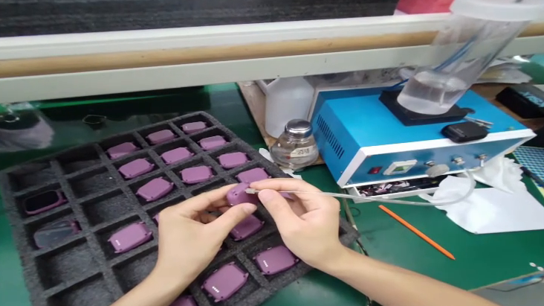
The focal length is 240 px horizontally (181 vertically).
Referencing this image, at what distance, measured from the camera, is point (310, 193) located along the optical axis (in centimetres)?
23.7

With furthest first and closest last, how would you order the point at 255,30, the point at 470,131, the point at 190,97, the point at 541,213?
the point at 190,97 > the point at 541,213 > the point at 470,131 > the point at 255,30

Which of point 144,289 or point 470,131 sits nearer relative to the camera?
point 144,289

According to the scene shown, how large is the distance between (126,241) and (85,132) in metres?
0.73

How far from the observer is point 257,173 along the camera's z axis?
388 mm

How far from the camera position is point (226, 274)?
0.26 m

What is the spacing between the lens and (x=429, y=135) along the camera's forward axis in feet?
1.10

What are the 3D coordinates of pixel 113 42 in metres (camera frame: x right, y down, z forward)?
(-0.150, -0.135, 0.248)

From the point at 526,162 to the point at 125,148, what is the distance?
0.76 metres

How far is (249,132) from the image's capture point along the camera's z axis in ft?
1.80

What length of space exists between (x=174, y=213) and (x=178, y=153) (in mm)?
220

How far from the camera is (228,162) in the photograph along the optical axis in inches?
15.93

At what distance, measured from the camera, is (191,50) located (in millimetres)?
262

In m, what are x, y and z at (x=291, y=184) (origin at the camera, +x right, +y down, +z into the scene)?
(0.020, 0.043, 0.243)

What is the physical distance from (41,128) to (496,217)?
141.5 cm

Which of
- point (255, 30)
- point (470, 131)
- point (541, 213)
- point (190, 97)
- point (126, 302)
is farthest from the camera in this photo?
point (190, 97)

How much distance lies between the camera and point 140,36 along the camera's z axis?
0.824ft

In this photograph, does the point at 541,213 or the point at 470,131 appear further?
the point at 541,213

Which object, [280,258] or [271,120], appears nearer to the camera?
[280,258]

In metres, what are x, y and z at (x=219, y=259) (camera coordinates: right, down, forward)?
(-0.065, 0.173, 0.269)

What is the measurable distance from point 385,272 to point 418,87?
0.31 metres

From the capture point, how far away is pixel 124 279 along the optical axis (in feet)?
0.85

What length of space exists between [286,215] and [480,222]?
0.34 metres
